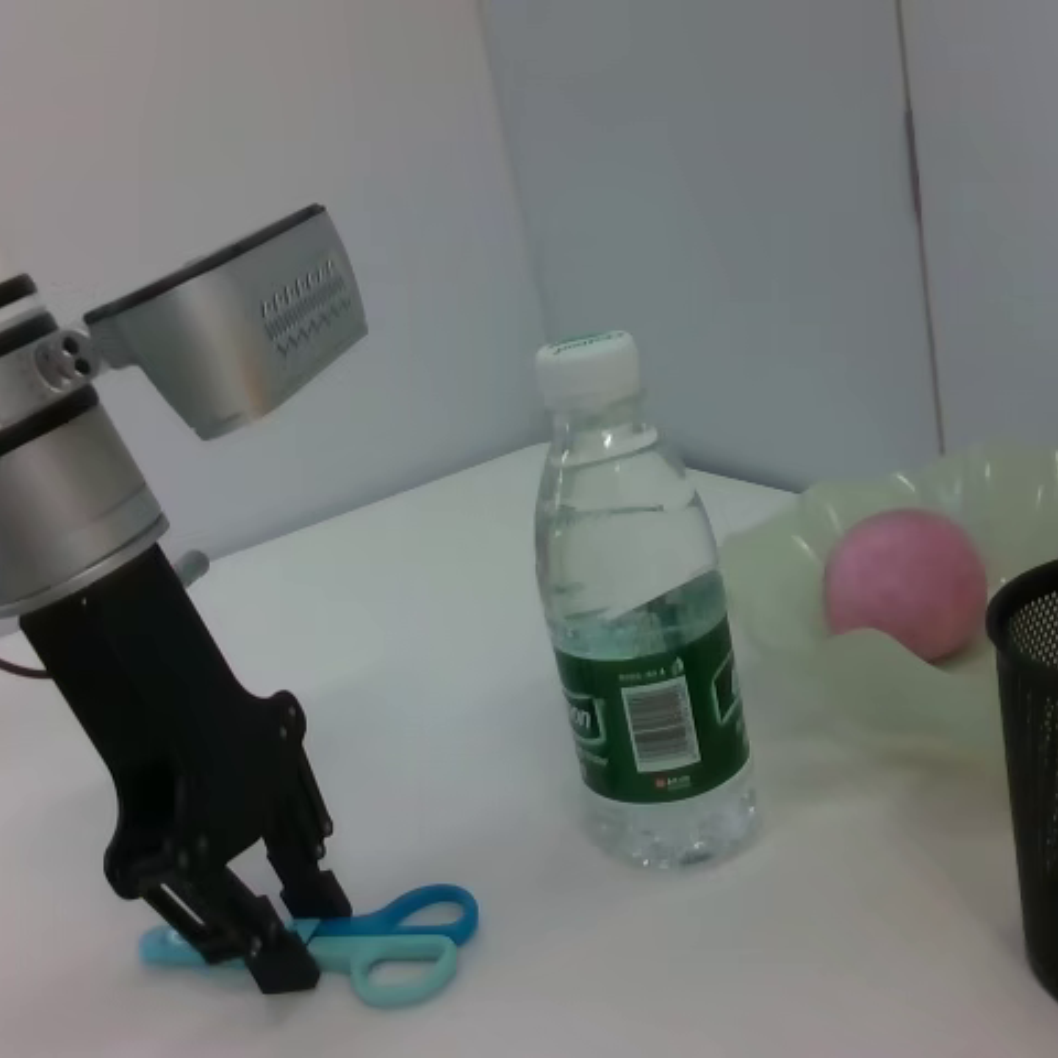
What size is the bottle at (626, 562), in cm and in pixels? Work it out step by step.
True size ≈ 17.9 cm
Edges: (581, 338), (687, 865)
Apparent size = √((687 - 581)² + (865 - 338)²) = 538 px
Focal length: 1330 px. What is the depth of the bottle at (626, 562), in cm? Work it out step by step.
Depth = focal length × true size / apparent size = 1330 × 17.9 / 538 = 44.3 cm
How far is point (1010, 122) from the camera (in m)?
0.565
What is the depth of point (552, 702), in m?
0.589
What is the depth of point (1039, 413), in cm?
60.3
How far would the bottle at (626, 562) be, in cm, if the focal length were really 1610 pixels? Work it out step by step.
Depth = focal length × true size / apparent size = 1610 × 17.9 / 538 = 53.6 cm
